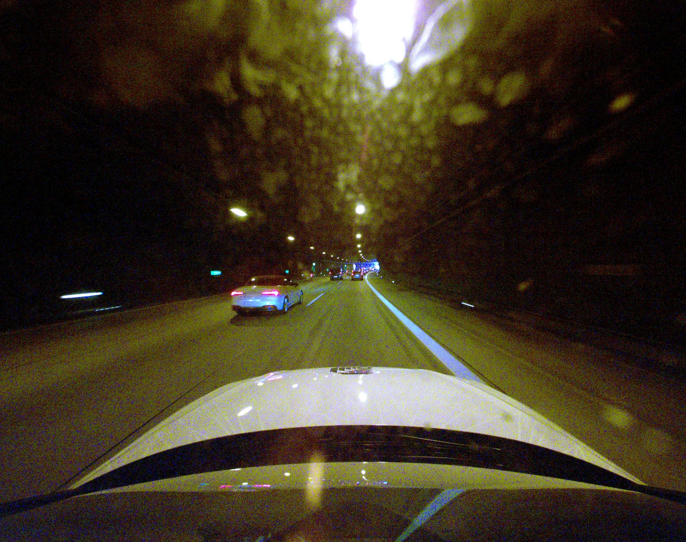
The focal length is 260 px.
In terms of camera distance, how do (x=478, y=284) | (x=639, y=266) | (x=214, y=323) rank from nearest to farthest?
(x=639, y=266) < (x=214, y=323) < (x=478, y=284)

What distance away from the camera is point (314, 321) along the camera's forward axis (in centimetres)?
778

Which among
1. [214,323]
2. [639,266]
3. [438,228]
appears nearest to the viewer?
[639,266]

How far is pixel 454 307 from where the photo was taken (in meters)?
10.1

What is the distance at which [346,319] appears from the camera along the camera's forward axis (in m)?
7.90

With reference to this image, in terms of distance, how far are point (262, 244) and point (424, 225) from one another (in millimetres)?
18744

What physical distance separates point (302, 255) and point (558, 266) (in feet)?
150

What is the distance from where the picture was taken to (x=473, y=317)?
8.01m

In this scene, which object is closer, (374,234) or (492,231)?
(492,231)

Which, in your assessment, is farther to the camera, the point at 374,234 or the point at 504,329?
the point at 374,234

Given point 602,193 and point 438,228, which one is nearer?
point 602,193

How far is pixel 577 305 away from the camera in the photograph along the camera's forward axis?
606 centimetres

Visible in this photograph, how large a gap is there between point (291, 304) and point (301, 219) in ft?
28.3

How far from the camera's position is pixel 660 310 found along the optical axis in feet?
14.5

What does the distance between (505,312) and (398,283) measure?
18635 millimetres

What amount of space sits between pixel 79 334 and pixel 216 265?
14516 millimetres

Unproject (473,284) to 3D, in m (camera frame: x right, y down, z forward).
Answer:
(5.55, 0.64, 11.34)

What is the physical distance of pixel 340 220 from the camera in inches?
738

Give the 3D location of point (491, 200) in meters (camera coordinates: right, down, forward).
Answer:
(5.34, -2.54, 9.53)

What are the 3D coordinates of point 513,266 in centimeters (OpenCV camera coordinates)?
(543, -11, 841)

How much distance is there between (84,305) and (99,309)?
659mm

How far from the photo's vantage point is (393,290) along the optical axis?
18.5 metres

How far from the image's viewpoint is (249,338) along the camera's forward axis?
581cm
